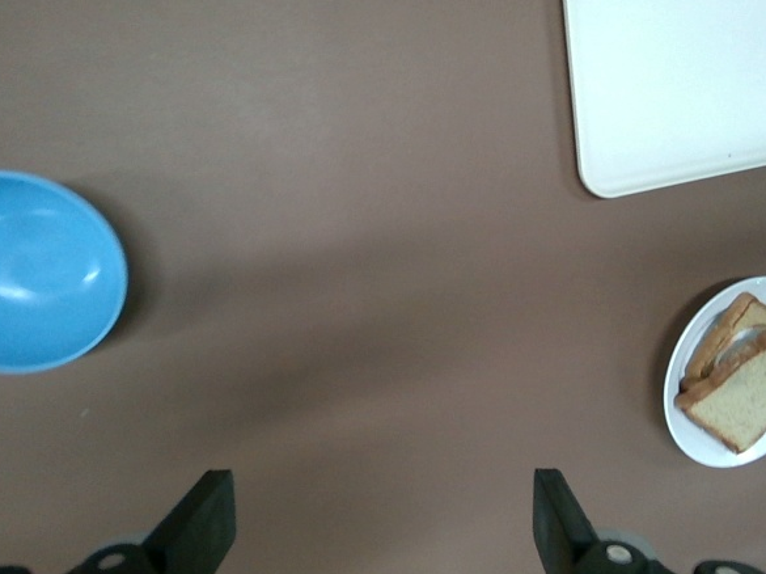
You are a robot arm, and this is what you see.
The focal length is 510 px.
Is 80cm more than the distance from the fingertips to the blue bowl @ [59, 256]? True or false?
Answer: True
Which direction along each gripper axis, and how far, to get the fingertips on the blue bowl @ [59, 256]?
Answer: 25.4cm left; 6.8cm up; 21.3cm forward
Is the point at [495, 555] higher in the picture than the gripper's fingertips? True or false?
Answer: False
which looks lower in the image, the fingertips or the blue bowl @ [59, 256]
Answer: The fingertips
